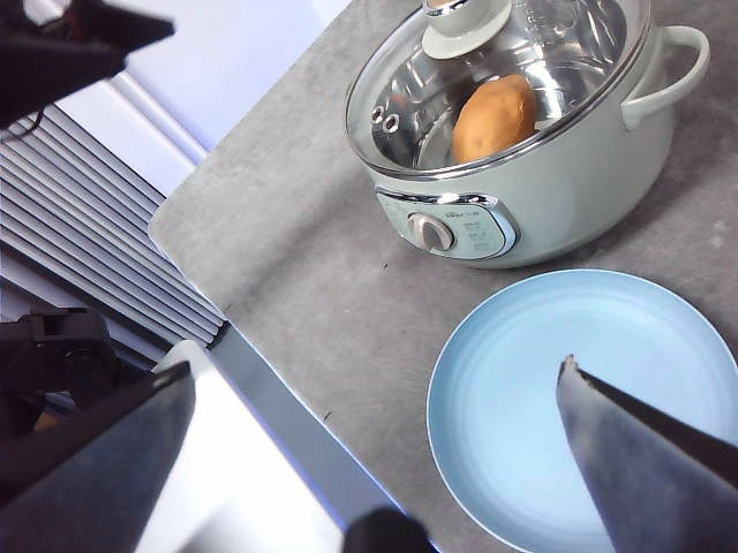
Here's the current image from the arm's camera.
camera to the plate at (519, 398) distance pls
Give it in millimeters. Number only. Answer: 380
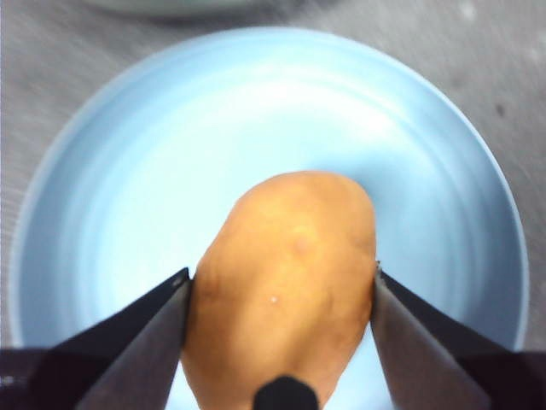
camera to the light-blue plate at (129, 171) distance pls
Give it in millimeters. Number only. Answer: 176
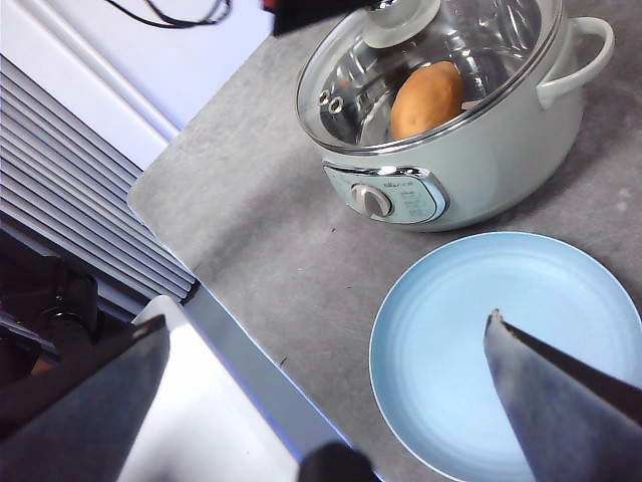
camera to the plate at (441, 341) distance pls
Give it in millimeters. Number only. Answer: 384
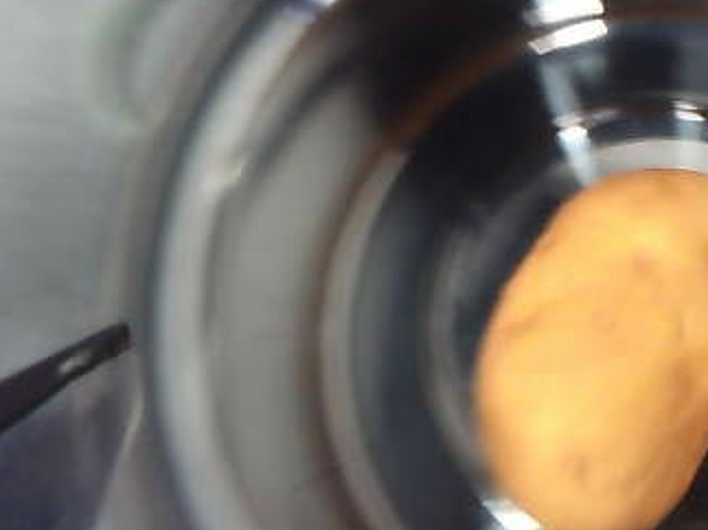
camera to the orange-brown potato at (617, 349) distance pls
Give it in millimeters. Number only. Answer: 214
